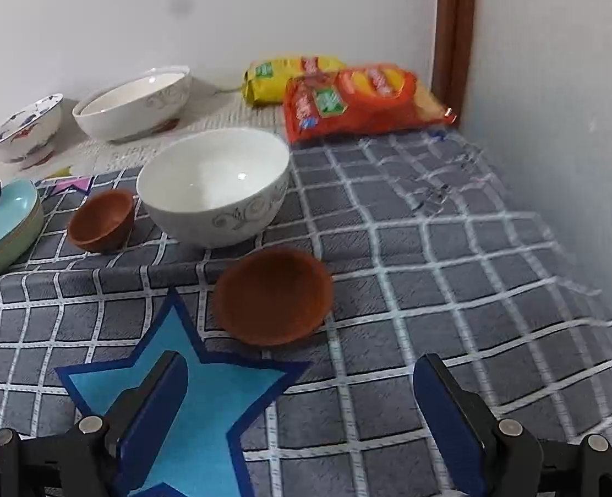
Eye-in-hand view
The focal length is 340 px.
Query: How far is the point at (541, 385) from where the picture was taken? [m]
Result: 0.161
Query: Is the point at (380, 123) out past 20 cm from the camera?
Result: Yes.
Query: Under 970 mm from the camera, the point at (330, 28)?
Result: Yes.
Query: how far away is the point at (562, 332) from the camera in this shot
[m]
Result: 0.183
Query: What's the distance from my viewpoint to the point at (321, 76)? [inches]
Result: 15.0
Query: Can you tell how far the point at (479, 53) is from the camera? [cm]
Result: 46.0
